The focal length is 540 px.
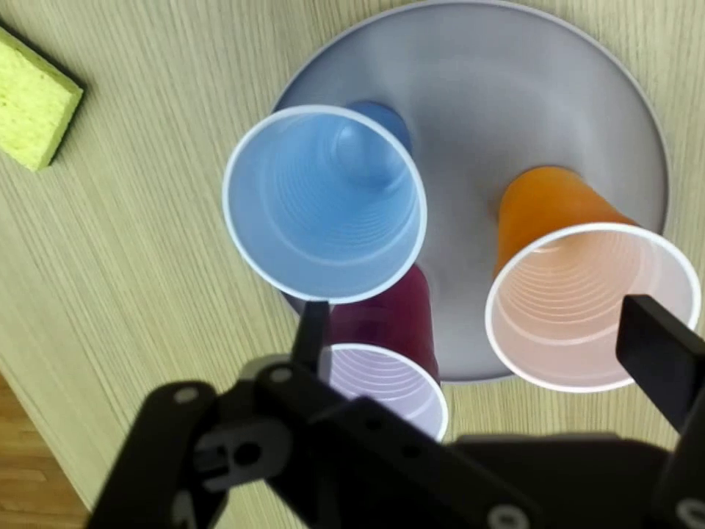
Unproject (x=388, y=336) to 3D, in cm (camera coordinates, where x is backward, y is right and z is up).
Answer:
(-28.1, 1.9, -3.8)

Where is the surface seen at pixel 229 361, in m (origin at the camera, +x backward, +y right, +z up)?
(-0.455, -0.103, -0.082)

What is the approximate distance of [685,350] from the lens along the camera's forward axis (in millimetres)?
124

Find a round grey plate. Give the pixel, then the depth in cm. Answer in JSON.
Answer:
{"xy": [486, 89], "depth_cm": 31.3}

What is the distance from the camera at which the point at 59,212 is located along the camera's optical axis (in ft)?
1.355

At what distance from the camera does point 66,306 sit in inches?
17.94

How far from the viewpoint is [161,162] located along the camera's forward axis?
378mm

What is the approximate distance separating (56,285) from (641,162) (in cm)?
44.0

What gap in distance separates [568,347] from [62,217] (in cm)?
36.6

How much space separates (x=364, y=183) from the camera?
340 millimetres

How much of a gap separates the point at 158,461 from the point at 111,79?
1.083 feet

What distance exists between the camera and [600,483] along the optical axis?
8.5 centimetres

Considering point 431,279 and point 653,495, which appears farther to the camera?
point 431,279

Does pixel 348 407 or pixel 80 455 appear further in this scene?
pixel 80 455

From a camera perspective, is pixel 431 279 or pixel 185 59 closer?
pixel 185 59

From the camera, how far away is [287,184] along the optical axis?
28.3cm

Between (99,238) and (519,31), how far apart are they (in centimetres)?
32.9

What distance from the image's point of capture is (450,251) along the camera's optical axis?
0.366 metres

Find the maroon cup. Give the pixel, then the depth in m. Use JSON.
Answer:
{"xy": [384, 316], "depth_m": 0.300}
